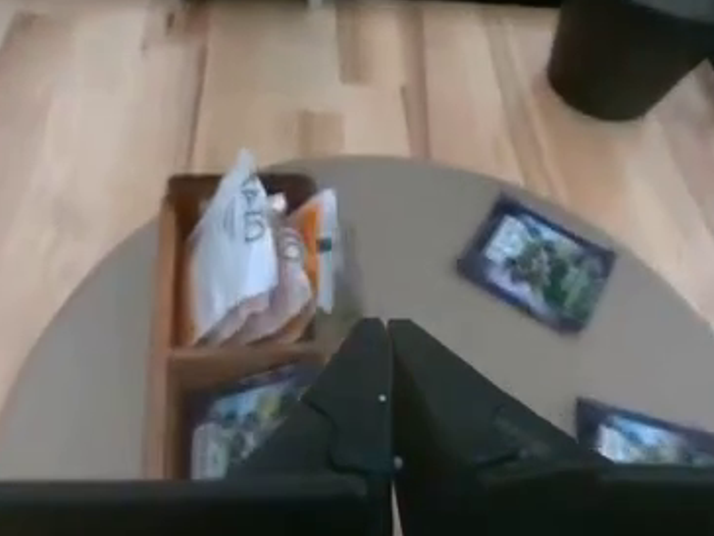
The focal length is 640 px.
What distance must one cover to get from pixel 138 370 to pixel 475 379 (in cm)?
25.7

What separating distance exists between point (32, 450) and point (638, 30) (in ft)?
1.289

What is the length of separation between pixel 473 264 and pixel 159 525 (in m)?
0.336

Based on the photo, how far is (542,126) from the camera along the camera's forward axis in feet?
1.435

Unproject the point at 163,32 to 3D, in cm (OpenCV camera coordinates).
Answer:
(-13.8, -16.8, 43.9)

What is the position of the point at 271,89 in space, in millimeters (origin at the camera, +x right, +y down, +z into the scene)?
(-58, -121, 423)

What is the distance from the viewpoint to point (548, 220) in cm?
38.3

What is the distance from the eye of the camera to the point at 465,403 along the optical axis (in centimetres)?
7.5

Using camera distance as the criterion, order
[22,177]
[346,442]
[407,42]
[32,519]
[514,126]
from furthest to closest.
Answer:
[407,42] → [514,126] → [22,177] → [346,442] → [32,519]

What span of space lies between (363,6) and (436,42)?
65 millimetres

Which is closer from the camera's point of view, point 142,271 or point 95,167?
point 142,271

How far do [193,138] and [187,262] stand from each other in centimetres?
12.8

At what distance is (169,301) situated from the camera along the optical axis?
0.274 m

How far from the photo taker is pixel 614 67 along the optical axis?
40.7 cm

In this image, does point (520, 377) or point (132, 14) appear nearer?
point (520, 377)

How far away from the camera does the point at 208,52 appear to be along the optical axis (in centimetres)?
43.6

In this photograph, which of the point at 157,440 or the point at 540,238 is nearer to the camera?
the point at 157,440

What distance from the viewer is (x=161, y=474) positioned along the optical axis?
0.238m

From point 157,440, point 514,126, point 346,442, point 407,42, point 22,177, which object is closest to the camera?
point 346,442

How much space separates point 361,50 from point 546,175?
0.523 feet

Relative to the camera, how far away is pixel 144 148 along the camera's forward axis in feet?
1.251

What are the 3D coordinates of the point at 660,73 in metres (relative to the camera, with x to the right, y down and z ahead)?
(0.191, -0.123, 0.404)

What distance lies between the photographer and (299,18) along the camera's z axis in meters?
0.466
